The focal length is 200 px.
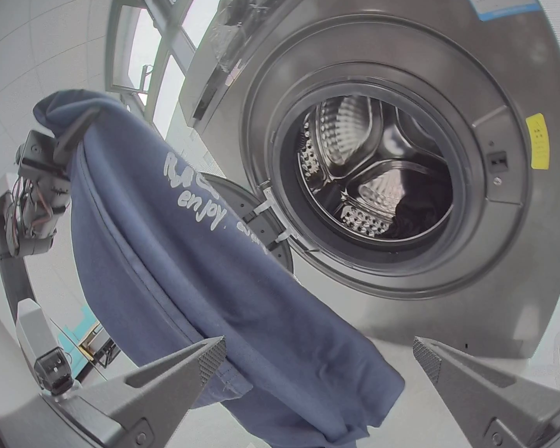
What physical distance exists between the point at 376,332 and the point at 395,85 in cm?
55.0

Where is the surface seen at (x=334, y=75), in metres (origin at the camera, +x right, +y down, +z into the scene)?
(0.057, -0.176, 0.203)

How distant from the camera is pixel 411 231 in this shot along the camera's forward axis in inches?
13.75

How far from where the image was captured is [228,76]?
0.291 metres

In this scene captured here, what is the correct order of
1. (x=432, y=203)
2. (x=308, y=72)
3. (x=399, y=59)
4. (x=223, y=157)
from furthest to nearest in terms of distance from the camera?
(x=223, y=157)
(x=432, y=203)
(x=308, y=72)
(x=399, y=59)

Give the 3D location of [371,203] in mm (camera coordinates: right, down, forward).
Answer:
(279, -67, 585)

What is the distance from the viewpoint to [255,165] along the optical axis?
0.401m

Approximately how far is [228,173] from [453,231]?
449mm

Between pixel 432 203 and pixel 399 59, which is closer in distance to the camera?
pixel 399 59

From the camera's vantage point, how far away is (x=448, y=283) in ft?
0.809

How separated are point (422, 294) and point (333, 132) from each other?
1.591 ft

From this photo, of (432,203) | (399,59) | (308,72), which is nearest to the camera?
(399,59)

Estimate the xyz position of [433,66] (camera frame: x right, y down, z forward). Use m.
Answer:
(0.134, -0.152, 0.127)

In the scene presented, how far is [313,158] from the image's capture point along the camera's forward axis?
1.998ft

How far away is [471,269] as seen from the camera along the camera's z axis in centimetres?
20.6

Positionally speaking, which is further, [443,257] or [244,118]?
[244,118]

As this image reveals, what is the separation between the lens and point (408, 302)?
12.81 inches

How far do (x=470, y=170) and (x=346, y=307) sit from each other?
0.435 meters

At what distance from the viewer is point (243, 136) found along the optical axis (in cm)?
36.7

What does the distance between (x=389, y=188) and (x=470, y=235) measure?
35.9 centimetres

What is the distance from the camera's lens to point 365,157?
0.528 meters

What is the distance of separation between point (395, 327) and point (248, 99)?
56.2cm

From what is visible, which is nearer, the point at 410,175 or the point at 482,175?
the point at 482,175
